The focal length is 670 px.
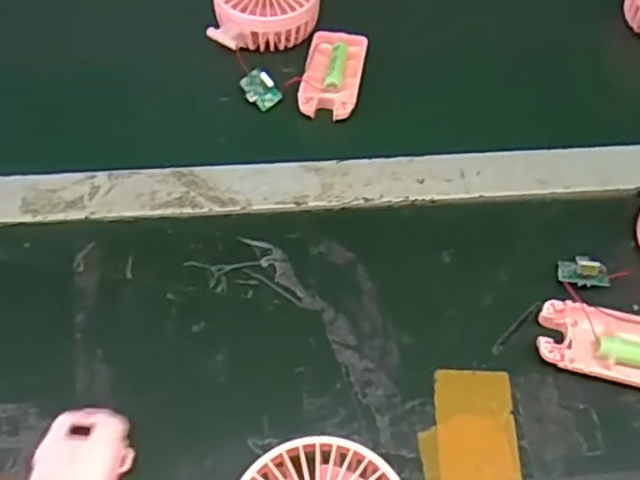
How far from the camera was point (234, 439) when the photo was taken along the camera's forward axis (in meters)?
0.372

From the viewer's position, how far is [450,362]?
1.329ft

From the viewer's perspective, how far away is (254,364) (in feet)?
1.307

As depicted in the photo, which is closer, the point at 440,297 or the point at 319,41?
the point at 440,297

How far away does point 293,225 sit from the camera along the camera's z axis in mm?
457

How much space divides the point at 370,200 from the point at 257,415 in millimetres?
171

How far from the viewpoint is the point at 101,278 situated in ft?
1.400

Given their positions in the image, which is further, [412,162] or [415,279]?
[412,162]

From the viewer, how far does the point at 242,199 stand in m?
0.461

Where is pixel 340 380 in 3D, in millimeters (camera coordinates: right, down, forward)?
(12, 83, 394)

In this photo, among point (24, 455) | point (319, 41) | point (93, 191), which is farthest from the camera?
point (319, 41)

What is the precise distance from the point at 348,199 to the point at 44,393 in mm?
229

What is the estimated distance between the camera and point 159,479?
0.357 metres

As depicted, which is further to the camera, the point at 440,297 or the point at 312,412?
the point at 440,297

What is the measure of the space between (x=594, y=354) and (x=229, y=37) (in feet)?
1.176

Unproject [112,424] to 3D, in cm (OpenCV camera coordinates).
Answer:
(-11.2, 9.9, 35.8)

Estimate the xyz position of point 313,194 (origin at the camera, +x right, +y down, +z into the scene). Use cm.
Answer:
(-0.4, -3.2, 46.5)

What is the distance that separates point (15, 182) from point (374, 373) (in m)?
0.278

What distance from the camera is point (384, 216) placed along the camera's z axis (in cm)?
46.8

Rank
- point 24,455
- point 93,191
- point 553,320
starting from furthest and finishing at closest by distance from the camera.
point 93,191, point 553,320, point 24,455

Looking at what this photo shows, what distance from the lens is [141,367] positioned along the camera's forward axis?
1.292 feet

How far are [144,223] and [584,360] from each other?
0.971 feet

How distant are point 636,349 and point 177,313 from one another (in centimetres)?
27.9
